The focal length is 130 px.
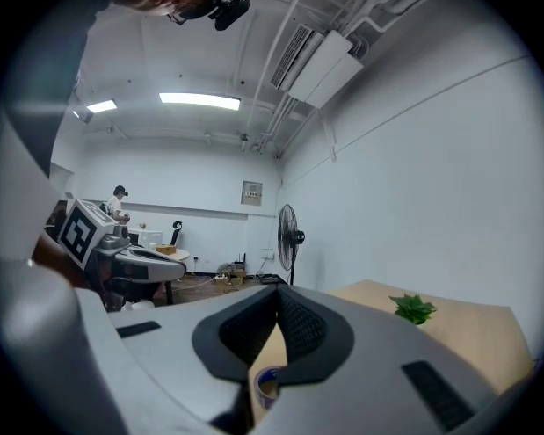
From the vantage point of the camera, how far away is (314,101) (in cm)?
137.8

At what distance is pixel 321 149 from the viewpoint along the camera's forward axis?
5.692ft

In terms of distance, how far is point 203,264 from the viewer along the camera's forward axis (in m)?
2.495

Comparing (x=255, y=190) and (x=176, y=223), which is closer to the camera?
(x=176, y=223)

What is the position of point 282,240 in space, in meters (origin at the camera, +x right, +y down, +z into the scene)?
(0.128, 0.278, 1.586)

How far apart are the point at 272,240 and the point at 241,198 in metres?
1.147

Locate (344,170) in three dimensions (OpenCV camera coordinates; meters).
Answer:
(0.811, -0.526, 1.328)

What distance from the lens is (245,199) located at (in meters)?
2.824

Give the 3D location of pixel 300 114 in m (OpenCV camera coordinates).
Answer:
(0.475, -1.788, 1.951)

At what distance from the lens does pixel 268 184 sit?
3.003 metres

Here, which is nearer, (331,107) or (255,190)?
(331,107)

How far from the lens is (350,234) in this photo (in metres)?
1.211

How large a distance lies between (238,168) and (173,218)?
1.746 meters

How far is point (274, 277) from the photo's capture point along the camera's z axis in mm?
2782

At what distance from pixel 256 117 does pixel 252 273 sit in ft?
10.390

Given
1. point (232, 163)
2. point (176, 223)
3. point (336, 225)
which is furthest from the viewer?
point (232, 163)

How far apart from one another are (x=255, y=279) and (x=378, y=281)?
2285 millimetres

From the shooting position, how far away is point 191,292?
1.745 metres

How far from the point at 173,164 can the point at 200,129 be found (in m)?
0.934

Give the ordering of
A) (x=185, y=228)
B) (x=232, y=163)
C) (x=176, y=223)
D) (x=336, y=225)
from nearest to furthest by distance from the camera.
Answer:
(x=336, y=225) < (x=176, y=223) < (x=185, y=228) < (x=232, y=163)

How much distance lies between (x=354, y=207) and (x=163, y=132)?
12.059 feet

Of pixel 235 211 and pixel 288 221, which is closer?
pixel 288 221

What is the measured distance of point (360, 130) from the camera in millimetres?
1098
